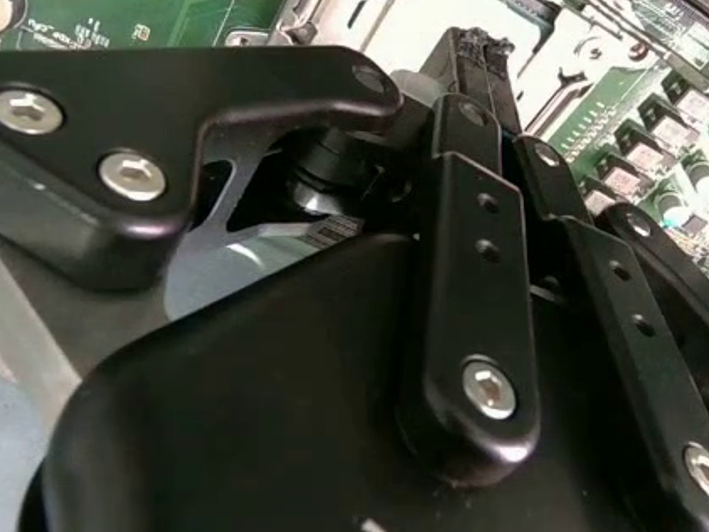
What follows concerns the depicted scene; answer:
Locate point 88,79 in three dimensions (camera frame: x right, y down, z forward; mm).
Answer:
(-33, -23, 85)

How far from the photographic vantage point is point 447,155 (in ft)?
0.344

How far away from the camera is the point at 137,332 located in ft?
0.251

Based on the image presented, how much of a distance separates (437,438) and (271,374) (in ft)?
0.058

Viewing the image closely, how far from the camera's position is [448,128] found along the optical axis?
0.116m

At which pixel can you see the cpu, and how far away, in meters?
(426, 4), 0.166 meters

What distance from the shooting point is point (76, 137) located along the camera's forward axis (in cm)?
7.7

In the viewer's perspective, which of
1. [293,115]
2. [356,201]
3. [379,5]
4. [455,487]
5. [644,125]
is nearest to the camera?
[455,487]

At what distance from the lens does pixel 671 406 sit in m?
0.080

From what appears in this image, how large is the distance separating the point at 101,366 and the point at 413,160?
70 millimetres

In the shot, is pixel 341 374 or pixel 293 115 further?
pixel 293 115

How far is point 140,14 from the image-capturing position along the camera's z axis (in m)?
0.184

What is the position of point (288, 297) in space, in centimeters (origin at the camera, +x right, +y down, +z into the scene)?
(-0.7, 0.3, 7.9)

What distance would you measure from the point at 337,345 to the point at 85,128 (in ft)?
0.126

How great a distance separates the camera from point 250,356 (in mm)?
70

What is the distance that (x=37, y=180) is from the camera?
7.1cm

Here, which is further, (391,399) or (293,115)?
(293,115)
